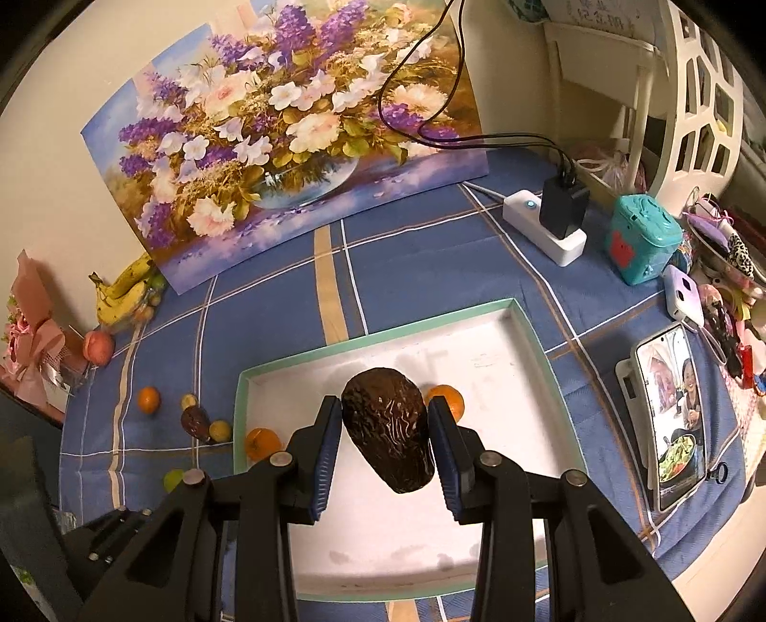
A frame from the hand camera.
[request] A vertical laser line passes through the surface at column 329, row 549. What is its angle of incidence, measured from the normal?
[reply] About 0°.
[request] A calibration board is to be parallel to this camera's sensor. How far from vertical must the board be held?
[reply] About 53°.
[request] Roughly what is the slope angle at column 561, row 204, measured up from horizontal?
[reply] About 87°.
